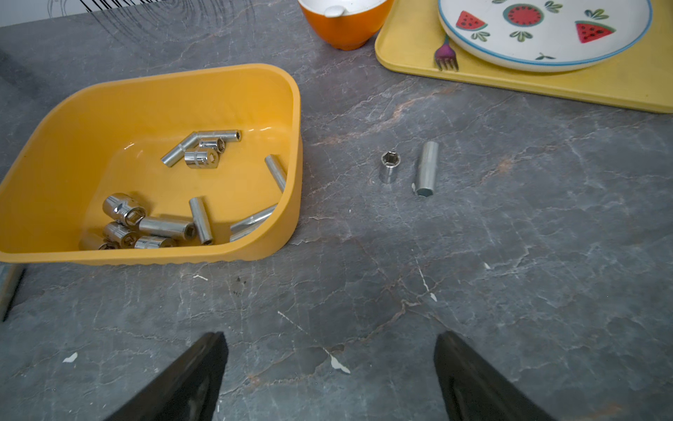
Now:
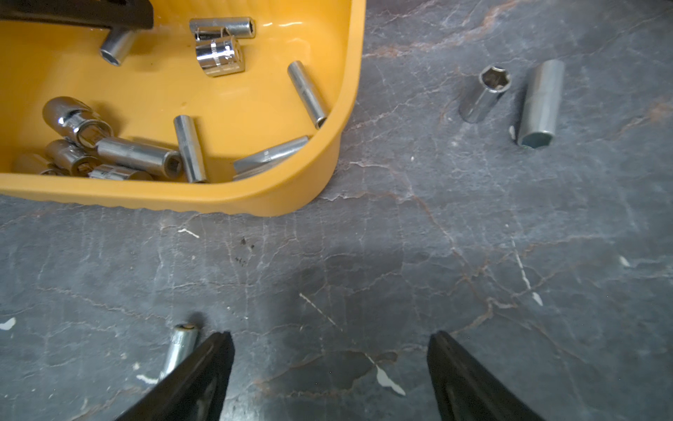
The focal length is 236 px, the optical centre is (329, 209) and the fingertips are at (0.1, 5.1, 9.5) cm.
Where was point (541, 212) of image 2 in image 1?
[433, 238]
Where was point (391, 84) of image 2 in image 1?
[335, 162]
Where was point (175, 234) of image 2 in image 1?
[191, 279]
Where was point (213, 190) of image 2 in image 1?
[219, 248]
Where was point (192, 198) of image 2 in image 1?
[204, 254]
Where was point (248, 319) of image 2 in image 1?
[243, 333]
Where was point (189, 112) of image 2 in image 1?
[198, 194]
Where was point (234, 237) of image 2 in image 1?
[232, 277]
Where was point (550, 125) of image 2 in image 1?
[430, 183]
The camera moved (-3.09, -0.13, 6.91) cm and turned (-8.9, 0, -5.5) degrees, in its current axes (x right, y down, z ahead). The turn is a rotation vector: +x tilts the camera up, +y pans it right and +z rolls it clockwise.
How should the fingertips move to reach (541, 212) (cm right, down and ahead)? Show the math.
In image 1: (433, 238)
Lens distortion: small
Corrected for the turn = (433, 238) rotated by (8.9, 0, 5.5) degrees = (430, 211)
Disparity in x = 430 - 541 = -111 px
Pixels from centre = 430 - 329 = 101 px
Depth = (focal length * move right - pixels from centre * move ahead) / disparity = (236 * (-3.09) - 101 * 6.91) / (-111) = (-729.24 - 697.91) / (-111) = -1427.15 / (-111) = 12.9 cm
Right of the camera = (x - centre x) * depth / focal length = (541 - 329) * 12.9 / 236 = 11.6 cm
Down from the camera = (y - centre y) * depth / focal length = (212 - 209) * 12.9 / 236 = 0.2 cm
Offset = (right, down, depth) - fingertips = (11.6, 0.2, 12.9) - (0.1, 5.1, 9.5) = (11.5, -4.9, 3.4) cm
If I closed now, would that point be between the fingertips? no
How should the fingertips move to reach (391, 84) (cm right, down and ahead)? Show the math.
In image 1: (335, 162)
Lens distortion: small
Corrected for the turn = (335, 162) rotated by (8.9, 0, 5.5) degrees = (342, 123)
Disparity in x = 342 - 391 = -49 px
Pixels from centre = 342 - 329 = 13 px
Depth = (focal length * move right - pixels from centre * move ahead) / disparity = (236 * (-3.09) - 13 * 6.91) / (-49) = (-729.24 - 89.83) / (-49) = -819.07 / (-49) = 16.7 cm
Right of the camera: about 4.4 cm
Down from the camera: about -8.3 cm
Offset = (right, down, depth) - fingertips = (4.4, -8.3, 16.7) - (0.1, 5.1, 9.5) = (4.3, -13.4, 7.2) cm
If I closed now, would that point be between the fingertips? no
